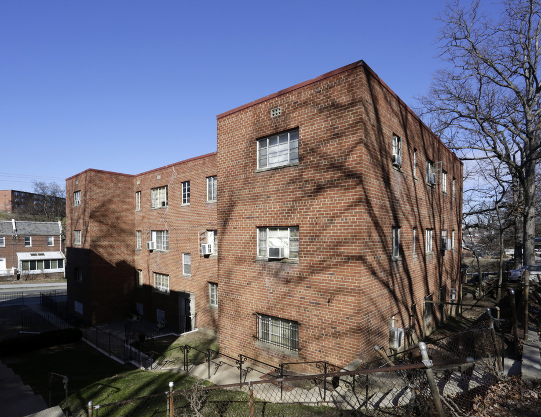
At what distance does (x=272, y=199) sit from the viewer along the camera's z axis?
9.77 m

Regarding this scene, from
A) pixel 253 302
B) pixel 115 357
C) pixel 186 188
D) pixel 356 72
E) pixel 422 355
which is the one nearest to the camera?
pixel 422 355

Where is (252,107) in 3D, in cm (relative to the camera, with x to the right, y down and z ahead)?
(-62, -346, 1055)

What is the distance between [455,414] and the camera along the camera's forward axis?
12.3 ft

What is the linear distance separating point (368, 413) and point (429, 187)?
10.6 meters

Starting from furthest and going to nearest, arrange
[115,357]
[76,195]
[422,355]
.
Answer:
[76,195]
[115,357]
[422,355]

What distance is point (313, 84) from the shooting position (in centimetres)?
905

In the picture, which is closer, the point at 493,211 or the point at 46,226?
the point at 493,211

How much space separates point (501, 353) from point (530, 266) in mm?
11728

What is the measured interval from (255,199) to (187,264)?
31.1ft

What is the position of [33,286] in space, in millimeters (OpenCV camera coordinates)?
(-27312, 8971, 35500)

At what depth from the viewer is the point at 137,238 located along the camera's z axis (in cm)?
2202

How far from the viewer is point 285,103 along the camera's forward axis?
9.66 meters

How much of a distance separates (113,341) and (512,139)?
2931 cm

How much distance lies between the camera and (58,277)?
41.1 metres

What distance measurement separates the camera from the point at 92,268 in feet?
65.8

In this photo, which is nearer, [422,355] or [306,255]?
[422,355]

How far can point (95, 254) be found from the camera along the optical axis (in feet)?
66.3

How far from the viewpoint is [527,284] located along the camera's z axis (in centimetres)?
712

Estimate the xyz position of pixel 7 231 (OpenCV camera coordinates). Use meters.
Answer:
(-33.94, 2.95, 39.75)

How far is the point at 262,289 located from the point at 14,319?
22.1m

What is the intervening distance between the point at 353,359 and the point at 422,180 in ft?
26.3

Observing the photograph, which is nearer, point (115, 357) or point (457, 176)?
point (115, 357)
